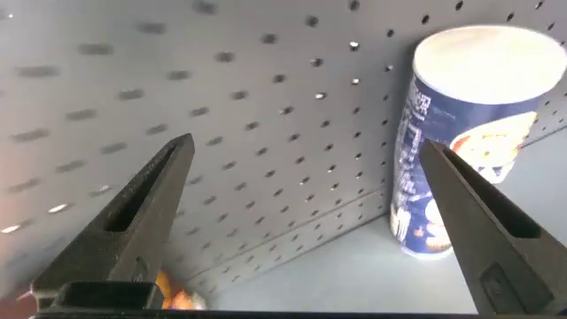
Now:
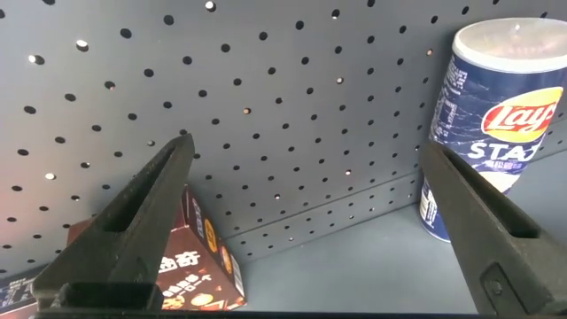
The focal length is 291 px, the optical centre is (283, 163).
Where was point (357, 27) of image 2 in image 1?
[300, 51]
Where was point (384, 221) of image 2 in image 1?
[355, 236]
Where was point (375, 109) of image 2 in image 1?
[333, 134]
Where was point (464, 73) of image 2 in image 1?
[427, 99]
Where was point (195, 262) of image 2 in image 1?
out of view
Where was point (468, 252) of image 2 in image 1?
on the gripper
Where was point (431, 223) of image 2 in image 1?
[402, 240]
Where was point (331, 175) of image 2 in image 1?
[293, 204]
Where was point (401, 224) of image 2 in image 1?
[373, 239]
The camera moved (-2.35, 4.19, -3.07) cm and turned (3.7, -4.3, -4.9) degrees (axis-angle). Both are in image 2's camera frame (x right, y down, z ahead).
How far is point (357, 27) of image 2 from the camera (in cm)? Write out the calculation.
Same point in image 1: (300, 51)
Lens distortion: small
Corrected for the turn = (300, 51) rotated by (-3.7, 4.3, 4.9) degrees = (330, 74)
Parallax in y = 74 - 27 = 47 px
Pixels from centre = 74 - 163 = -89 px
Depth = (focal length * move down - pixels from centre * move ahead) / parallax = (291 * 4.19 - (-89) * (-3.07)) / 47 = (1219.29 - 273.23) / 47 = 946.06 / 47 = 20.1 cm
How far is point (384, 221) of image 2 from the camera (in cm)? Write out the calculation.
Same point in image 1: (355, 236)
Lens distortion: small
Corrected for the turn = (355, 236) rotated by (-3.7, 4.3, 4.9) degrees = (373, 265)
Parallax in y = 265 - 221 = 44 px
Pixels from centre = 265 - 163 = 102 px
Depth = (focal length * move down - pixels from centre * move ahead) / parallax = (291 * 4.19 - 102 * (-3.07)) / 44 = (1219.29 - (-313.14)) / 44 = 1532.43 / 44 = 34.8 cm
